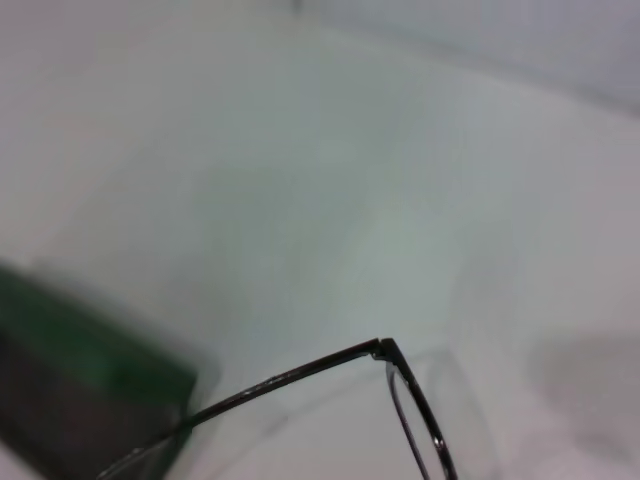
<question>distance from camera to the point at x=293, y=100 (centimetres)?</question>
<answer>I'd estimate 44.1 cm.</answer>
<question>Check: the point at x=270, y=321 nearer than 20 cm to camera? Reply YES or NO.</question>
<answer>NO</answer>
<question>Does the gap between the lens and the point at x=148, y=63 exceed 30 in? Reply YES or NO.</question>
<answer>NO</answer>
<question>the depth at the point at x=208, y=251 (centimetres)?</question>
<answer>Close to 39.3 cm.</answer>
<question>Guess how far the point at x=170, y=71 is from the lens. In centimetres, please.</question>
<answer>It's roughly 48.9 cm from the lens.</answer>
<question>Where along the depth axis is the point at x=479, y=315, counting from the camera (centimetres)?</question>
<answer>I'd say 32.6 cm.</answer>
